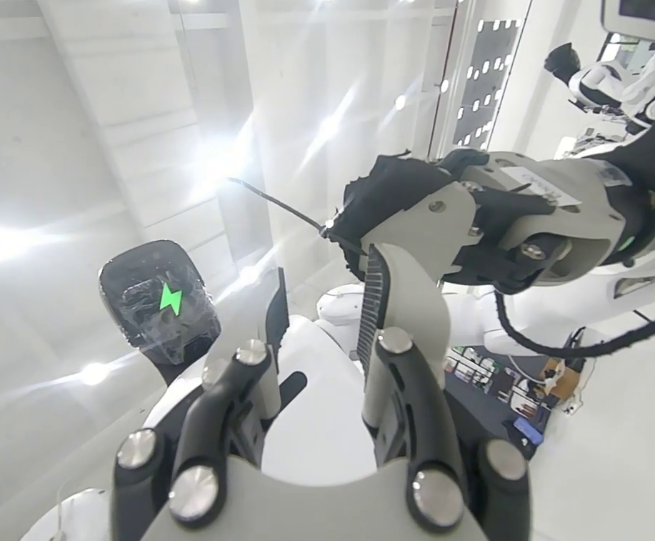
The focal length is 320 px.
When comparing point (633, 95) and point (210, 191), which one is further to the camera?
point (210, 191)

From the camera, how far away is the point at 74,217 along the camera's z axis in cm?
414.6

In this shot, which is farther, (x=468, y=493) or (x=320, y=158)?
(x=320, y=158)

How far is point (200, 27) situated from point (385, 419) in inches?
228.03

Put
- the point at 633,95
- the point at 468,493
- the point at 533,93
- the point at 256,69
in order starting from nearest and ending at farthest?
the point at 468,493
the point at 633,95
the point at 256,69
the point at 533,93

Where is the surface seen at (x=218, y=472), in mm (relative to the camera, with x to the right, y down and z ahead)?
(-22, 40, 62)

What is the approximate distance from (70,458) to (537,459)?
21.846 feet

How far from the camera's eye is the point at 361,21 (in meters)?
5.816

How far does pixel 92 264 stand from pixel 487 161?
5478 millimetres

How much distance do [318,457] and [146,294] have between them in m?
0.372

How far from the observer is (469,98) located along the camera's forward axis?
7920 mm

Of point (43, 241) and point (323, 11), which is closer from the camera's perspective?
point (43, 241)

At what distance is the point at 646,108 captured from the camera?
7.127 feet

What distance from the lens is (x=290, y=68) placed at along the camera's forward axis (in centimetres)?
522.3

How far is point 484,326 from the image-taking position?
1.596 ft

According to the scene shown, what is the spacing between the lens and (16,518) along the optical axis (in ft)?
14.700

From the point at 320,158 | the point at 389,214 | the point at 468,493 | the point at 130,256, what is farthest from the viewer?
the point at 320,158

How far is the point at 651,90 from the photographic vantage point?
6.871ft

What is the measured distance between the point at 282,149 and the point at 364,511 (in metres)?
6.052

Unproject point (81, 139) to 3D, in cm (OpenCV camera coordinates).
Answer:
(-315.2, -167.0, 396.3)

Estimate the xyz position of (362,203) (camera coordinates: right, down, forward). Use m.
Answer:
(0.013, -0.026, 0.125)

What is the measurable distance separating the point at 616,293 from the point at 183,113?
5460 millimetres

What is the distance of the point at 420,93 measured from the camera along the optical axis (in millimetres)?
7445
